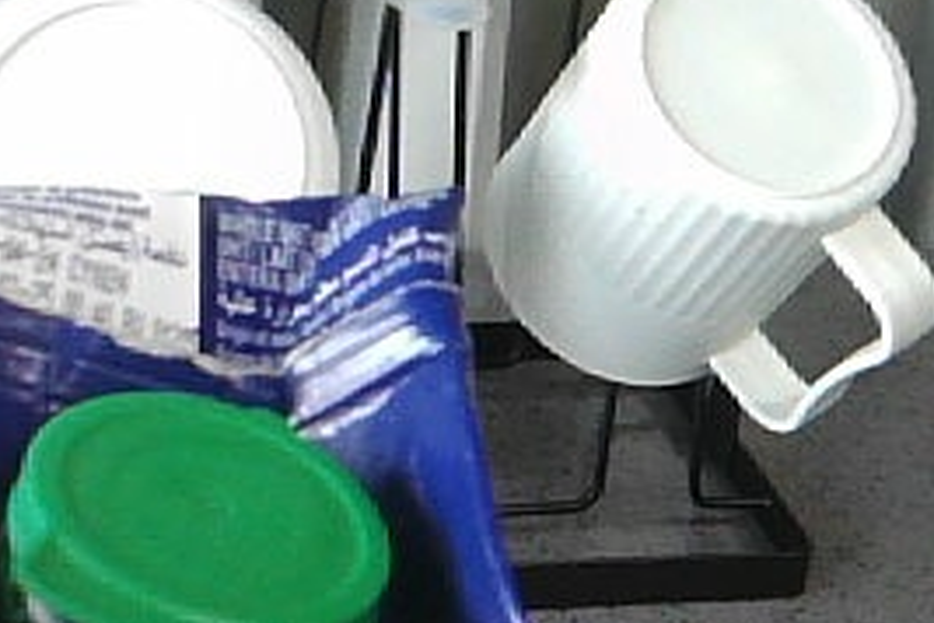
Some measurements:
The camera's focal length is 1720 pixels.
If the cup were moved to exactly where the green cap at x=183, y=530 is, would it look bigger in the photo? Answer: yes
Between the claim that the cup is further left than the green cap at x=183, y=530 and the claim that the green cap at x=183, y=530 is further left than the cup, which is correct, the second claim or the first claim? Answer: the second claim
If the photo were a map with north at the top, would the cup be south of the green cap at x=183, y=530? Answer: no
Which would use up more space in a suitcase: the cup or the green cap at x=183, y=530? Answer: the cup
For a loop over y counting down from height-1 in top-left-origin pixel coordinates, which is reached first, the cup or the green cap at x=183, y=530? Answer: the green cap
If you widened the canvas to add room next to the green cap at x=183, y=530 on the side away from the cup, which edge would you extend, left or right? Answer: left
